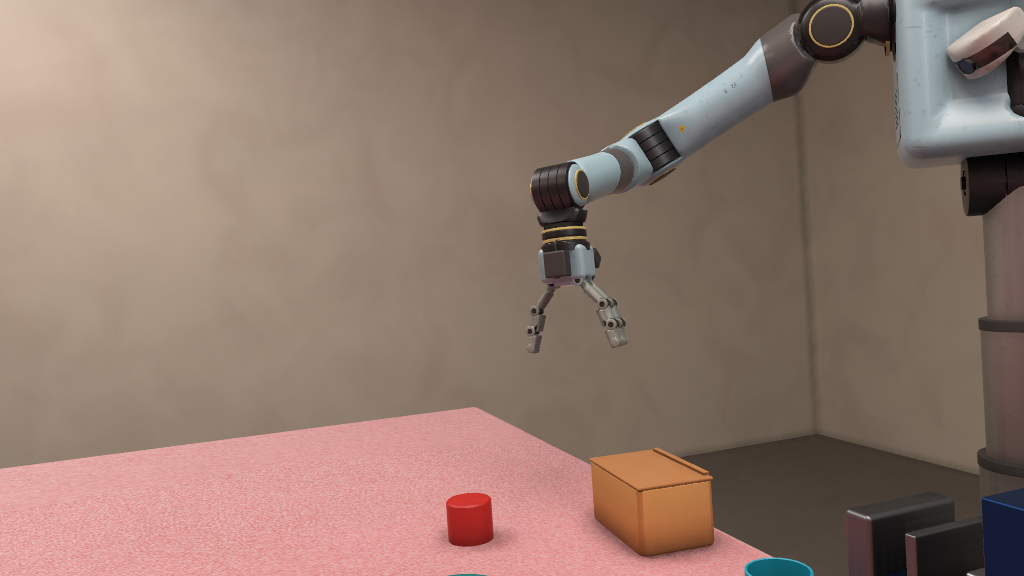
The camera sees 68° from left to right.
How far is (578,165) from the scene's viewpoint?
106.2 centimetres

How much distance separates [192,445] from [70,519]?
0.510m

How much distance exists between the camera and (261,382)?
3.465m

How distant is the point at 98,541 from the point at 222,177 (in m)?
2.574

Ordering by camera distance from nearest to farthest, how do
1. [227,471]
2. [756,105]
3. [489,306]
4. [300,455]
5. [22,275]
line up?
[756,105], [227,471], [300,455], [22,275], [489,306]

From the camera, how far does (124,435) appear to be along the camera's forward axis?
3.274 m

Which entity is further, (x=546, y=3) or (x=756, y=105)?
(x=546, y=3)

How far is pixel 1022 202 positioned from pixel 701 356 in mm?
3245

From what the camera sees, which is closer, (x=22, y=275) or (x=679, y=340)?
(x=22, y=275)

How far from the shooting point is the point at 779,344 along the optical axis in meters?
4.447

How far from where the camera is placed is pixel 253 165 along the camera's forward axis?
11.323 feet

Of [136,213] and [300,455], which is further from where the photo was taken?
[136,213]

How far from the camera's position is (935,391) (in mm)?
3740

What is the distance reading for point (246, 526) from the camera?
1.110 m

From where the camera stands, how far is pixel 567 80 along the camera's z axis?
3.982m

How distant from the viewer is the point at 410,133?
369.8 cm

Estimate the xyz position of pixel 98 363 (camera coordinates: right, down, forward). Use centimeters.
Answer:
(-177.0, 32.3, 323.9)

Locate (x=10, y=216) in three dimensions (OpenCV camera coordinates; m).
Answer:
(-2.073, -0.296, 3.129)

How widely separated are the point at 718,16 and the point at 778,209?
1159mm

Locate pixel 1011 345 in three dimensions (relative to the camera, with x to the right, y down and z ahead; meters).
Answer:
(0.719, 0.083, 1.089)

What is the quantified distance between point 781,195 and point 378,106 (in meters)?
2.392

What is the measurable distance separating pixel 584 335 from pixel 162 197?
7.028 ft

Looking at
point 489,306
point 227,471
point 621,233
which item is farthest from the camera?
point 621,233
